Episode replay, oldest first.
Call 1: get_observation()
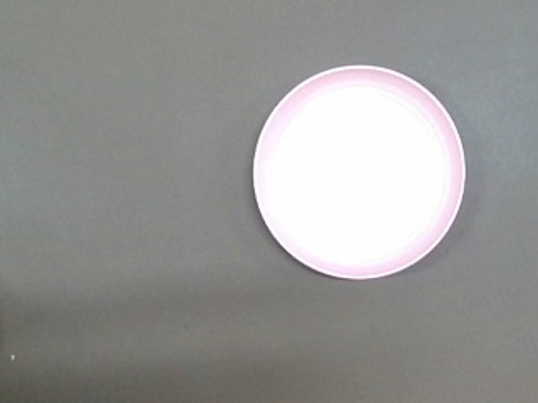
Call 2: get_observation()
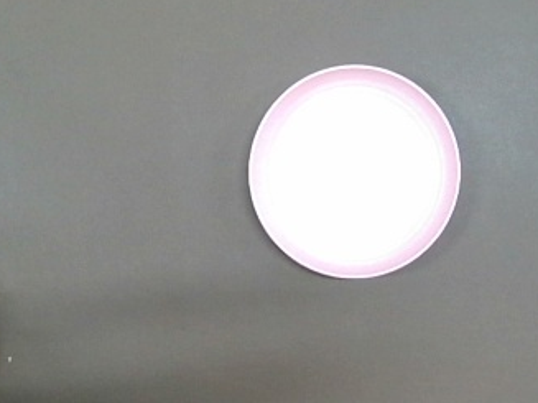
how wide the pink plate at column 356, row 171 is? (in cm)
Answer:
19.5 centimeters.
